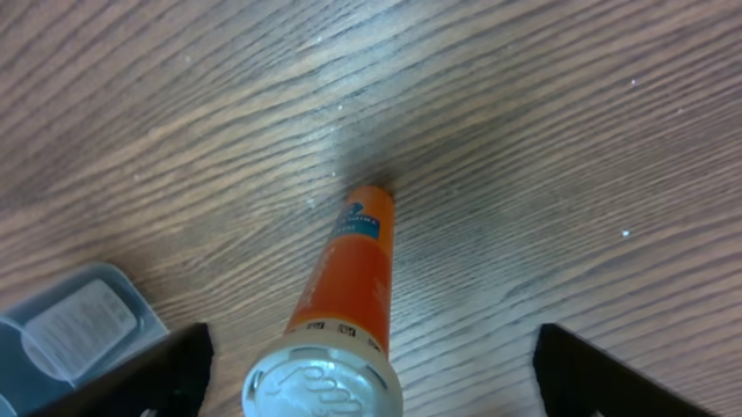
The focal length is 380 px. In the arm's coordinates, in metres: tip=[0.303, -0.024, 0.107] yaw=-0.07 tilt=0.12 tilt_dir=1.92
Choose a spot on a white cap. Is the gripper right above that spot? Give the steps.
White cap: pixel (320, 375)
Where the gripper would land: (366, 344)
Error right in the picture ≈ -0.008 m
Error up in the picture ≈ 0.006 m (measured in the arm's xy plane; from this camera angle, the point appears below the landing spot)
Picture right, in the arm's axes = (cos(yaw), sin(yaw)) = (cos(-0.07), sin(-0.07)) = (0.998, -0.070)
Picture up, in the arm's axes = (-sin(yaw), cos(yaw)) = (0.070, 0.998)
Move = error right × picture right + error up × picture up = -0.008 × (0.998, -0.070) + 0.006 × (0.070, 0.998) = (-0.008, 0.007) m
Target = tip + move = (0.303, -0.024) + (-0.008, 0.007) = (0.295, -0.017) m
Length of the move = √((-0.008)² + 0.007²) = 0.011 m
Lined up (within 0.02 m)? 0.011 < 0.02, so yes
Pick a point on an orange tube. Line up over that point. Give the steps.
Orange tube: pixel (346, 295)
Where the gripper would land: (366, 344)
Error right in the picture ≈ -0.006 m
Error up in the picture ≈ 0.010 m
Picture right, in the arm's axes = (cos(yaw), sin(yaw)) = (cos(-0.07), sin(-0.07)) = (0.998, -0.070)
Picture up, in the arm's axes = (-sin(yaw), cos(yaw)) = (0.070, 0.998)
Move = error right × picture right + error up × picture up = -0.006 × (0.998, -0.070) + 0.010 × (0.070, 0.998) = (-0.005, 0.010) m
Target = tip + move = (0.303, -0.024) + (-0.005, 0.010) = (0.298, -0.014) m
Length of the move = √((-0.005)² + 0.010²) = 0.011 m
Lined up to begin with (within 0.02 m)? 0.011 < 0.02, so yes
